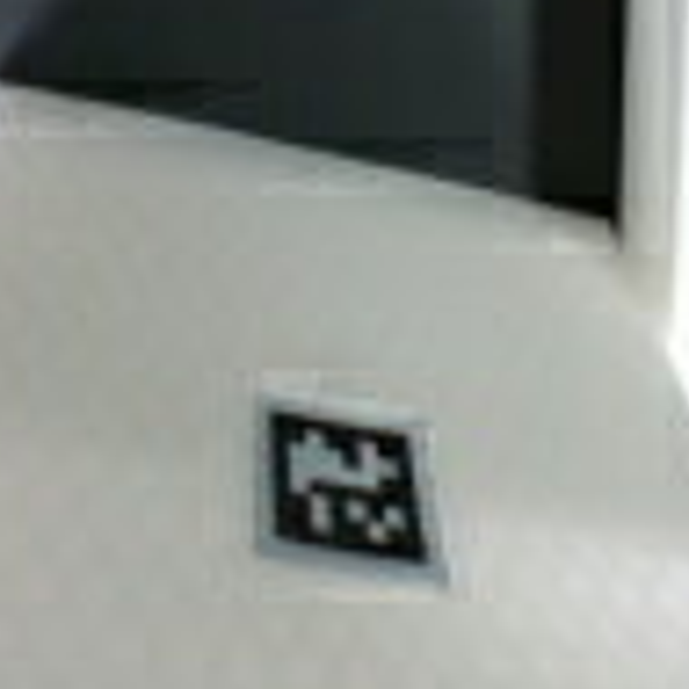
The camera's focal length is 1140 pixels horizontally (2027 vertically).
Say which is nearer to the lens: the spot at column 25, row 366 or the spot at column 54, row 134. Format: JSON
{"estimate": "spot at column 25, row 366"}
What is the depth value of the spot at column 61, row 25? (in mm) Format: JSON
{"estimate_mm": 208}
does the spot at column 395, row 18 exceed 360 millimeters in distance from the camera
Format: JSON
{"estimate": false}
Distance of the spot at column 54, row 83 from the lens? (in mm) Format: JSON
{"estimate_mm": 210}
